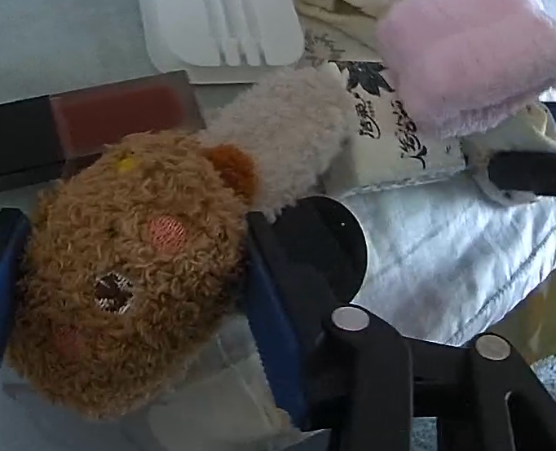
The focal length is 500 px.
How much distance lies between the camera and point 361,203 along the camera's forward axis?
0.198m

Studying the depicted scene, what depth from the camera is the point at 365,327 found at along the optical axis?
0.286 ft

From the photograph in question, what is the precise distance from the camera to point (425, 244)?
0.709ft

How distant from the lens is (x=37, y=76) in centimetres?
14.6

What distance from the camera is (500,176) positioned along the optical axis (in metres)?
0.227

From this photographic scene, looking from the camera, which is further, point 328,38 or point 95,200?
point 328,38

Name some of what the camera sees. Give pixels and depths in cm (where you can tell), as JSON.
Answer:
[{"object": "pink cloth", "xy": [475, 46]}, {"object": "printed white pouch", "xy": [402, 128], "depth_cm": 18.0}, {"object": "brown plush bear", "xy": [133, 274], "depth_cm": 9.9}, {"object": "lipstick box", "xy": [51, 140], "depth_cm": 12.7}, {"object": "white earphone tray", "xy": [218, 10], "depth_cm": 16.6}]

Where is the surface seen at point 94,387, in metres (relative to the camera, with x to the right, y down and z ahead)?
(-0.037, 0.037, 0.101)

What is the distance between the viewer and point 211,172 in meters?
0.115

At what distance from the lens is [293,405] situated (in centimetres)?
8.3

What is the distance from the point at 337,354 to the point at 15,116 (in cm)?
10.5

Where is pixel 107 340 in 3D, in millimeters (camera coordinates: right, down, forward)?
(-34, 25, 98)

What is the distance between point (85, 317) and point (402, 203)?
0.489ft

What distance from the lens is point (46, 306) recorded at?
97 mm

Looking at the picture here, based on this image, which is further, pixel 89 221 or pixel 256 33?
pixel 256 33

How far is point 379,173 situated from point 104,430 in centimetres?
12.2

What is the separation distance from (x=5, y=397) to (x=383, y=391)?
0.109 metres

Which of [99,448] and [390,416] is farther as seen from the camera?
[99,448]
